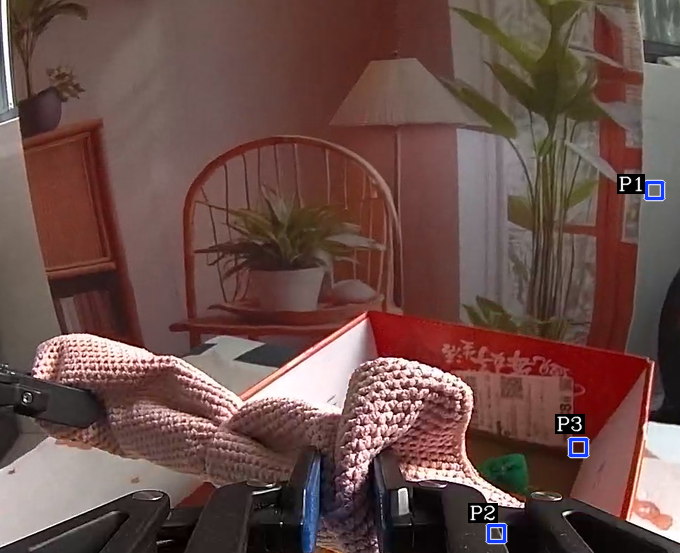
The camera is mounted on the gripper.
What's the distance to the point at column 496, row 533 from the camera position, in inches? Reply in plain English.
Somewhere near 3 inches.

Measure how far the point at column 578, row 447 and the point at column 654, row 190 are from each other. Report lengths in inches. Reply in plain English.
42 inches

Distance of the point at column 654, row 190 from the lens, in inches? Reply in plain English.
I'd say 49 inches.

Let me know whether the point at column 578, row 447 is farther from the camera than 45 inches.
Nope.

